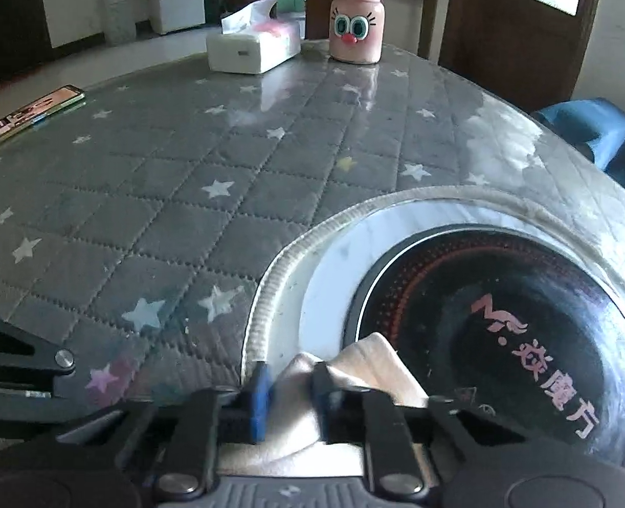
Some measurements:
[request] Compared with the round black cooktop seen at [520, 336], is the phone seen at [34, 116] closer to the camera? Reply YES or NO.
[reply] NO.
[request] Compared with the cream cloth seen at [372, 361], is the table seen at [167, 193] closer to the camera? Reply YES or NO.
[reply] NO.
[request] Compared with the surface at [575, 278], is the surface at [503, 356] closer to the camera? Reply YES or NO.
[reply] YES.
